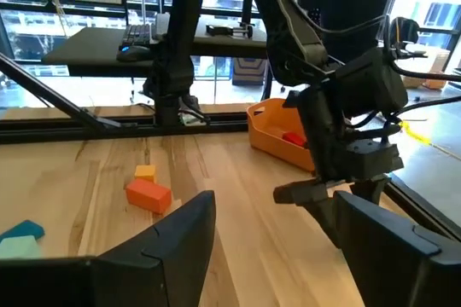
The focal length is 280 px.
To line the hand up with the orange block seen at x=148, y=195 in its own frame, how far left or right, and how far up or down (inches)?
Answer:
Move the gripper 6.3in to the left and 5.5in down.
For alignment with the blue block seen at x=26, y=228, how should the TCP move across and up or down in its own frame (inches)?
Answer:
The sideways and vertical offset from the gripper's axis to the blue block seen at x=26, y=228 is 11.3in to the left and 5.9in down.
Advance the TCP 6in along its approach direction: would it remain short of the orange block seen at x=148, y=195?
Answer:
yes
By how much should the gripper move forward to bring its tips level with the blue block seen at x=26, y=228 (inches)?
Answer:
Close to 7.4in.
